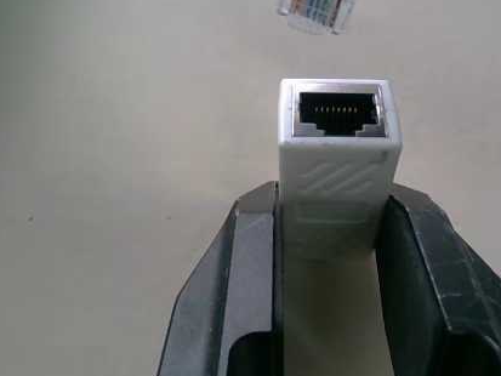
Input: I'd like to know the width of the white coupler. Tell me briefly.
Output: The white coupler: about 20 mm.
Input: Looking at this picture, how long is the white coupler? Tell me briefly.
Output: I'd put the white coupler at 36 mm.
Input: At what distance from the camera does the white coupler appear? Tell me briefly.
Output: Roughly 82 mm from the viewpoint.
